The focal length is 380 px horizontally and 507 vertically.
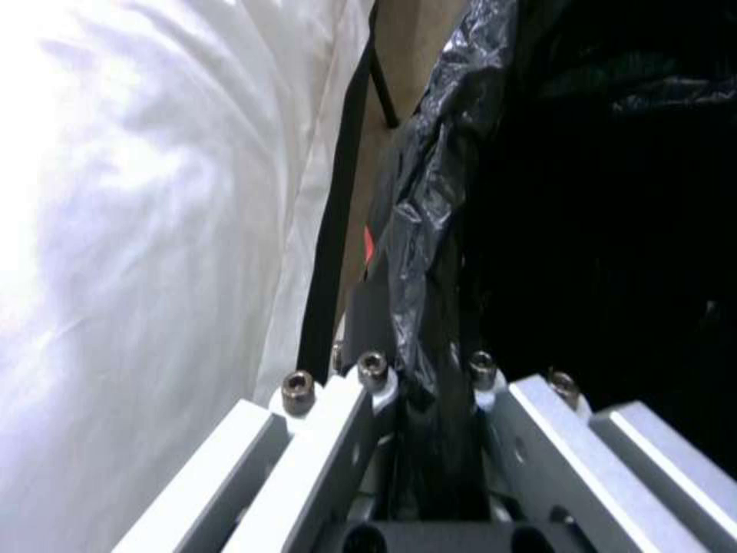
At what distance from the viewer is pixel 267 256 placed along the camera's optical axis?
0.256 metres

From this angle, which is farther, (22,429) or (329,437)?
(22,429)

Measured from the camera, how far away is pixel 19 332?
0.145 meters

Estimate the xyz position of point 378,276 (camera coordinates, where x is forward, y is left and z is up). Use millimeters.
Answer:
(115, -3, 0)

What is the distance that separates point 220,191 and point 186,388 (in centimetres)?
8.4

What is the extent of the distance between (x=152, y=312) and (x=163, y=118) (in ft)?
0.251

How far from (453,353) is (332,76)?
335 millimetres

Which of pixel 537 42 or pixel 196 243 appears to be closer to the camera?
pixel 537 42

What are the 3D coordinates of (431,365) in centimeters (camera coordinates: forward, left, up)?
(9.4, -1.6, -1.7)

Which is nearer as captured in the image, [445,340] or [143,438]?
[445,340]

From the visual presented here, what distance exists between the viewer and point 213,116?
0.216 metres

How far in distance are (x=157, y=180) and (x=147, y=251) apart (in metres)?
0.029

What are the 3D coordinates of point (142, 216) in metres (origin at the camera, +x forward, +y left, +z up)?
(0.176, 0.106, 0.020)

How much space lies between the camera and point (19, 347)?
144mm

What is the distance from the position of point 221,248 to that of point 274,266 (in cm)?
5.6

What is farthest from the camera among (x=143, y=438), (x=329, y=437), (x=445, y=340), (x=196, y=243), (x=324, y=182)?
(x=324, y=182)

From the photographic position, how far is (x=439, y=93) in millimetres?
113

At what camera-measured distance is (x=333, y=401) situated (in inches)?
3.27

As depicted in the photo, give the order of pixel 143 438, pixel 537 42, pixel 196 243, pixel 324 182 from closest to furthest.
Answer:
pixel 537 42
pixel 143 438
pixel 196 243
pixel 324 182

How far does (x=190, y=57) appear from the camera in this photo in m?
0.208

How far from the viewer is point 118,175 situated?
0.171 m

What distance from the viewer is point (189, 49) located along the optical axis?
20.9cm

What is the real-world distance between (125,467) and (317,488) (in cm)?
13.7
